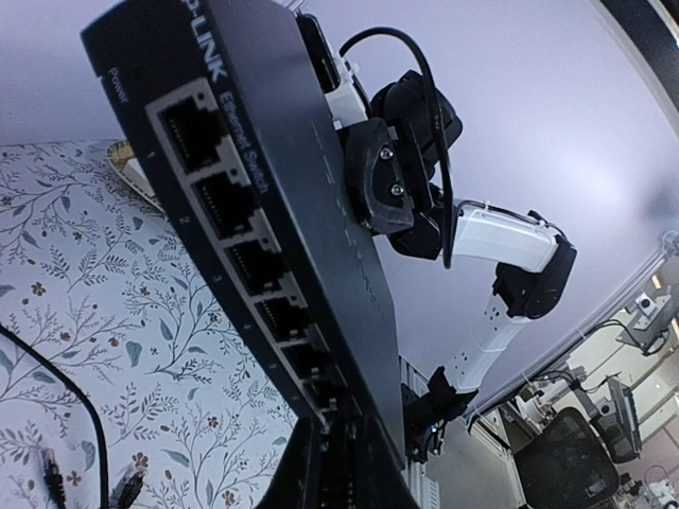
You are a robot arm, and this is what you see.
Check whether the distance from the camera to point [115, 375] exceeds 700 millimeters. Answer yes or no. No
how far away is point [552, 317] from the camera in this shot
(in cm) 76.8 centimeters
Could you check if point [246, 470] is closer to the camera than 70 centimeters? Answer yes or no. Yes
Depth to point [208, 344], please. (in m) 0.427 meters
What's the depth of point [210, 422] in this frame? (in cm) 34.3 centimeters
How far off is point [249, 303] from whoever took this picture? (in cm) 6.6 centimeters
